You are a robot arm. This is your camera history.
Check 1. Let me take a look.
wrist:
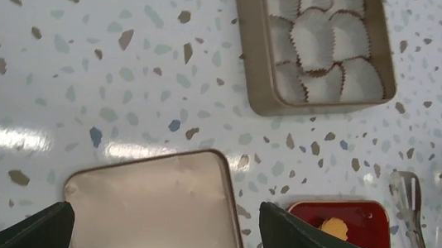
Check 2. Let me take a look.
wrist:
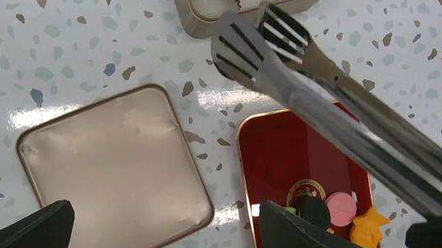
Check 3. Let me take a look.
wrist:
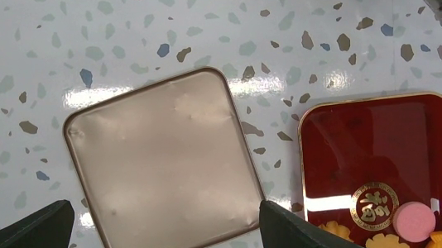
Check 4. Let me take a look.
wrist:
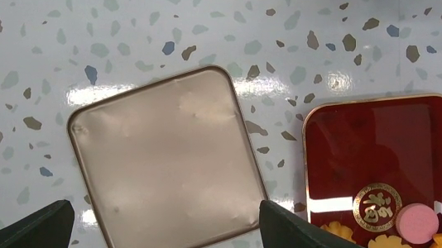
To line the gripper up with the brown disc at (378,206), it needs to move 9 in right.
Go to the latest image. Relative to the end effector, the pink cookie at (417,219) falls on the right.
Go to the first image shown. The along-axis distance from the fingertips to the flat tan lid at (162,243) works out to 3 in.
